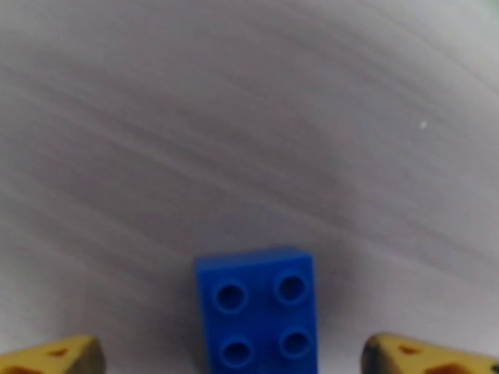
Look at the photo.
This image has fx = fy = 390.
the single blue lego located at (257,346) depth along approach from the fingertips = 0.6 centimeters.
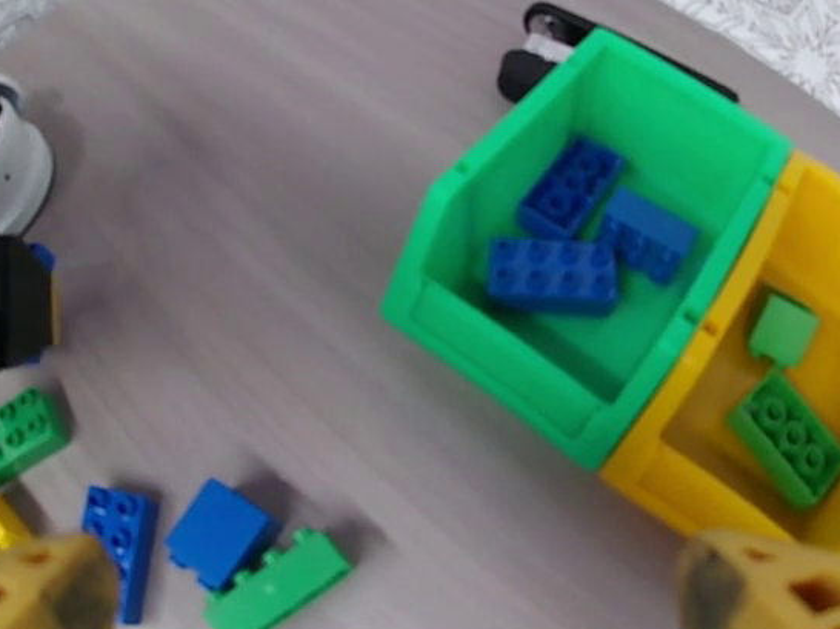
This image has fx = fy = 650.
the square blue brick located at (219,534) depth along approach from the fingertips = 10.6 centimeters.
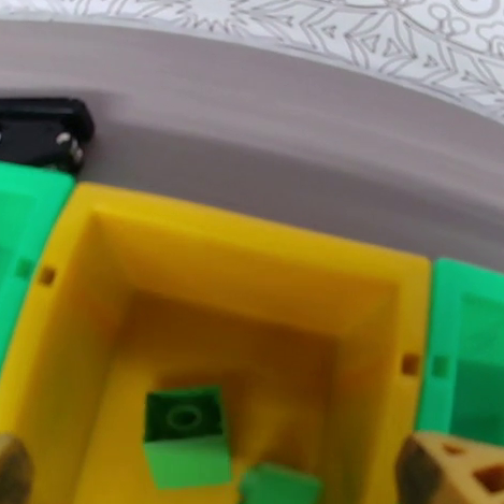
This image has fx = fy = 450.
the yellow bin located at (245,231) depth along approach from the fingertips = 6.6 centimeters.
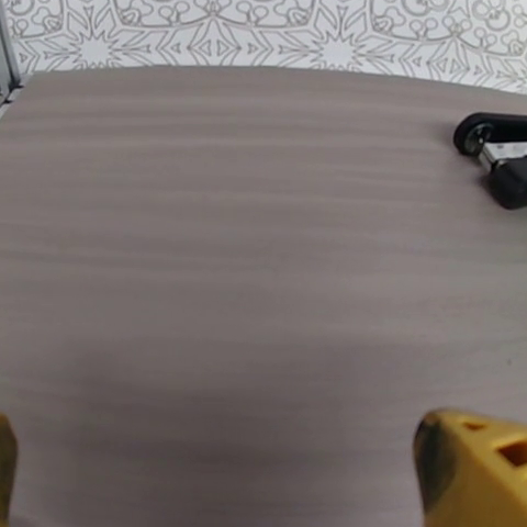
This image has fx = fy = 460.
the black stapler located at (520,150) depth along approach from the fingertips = 20.7 centimeters.
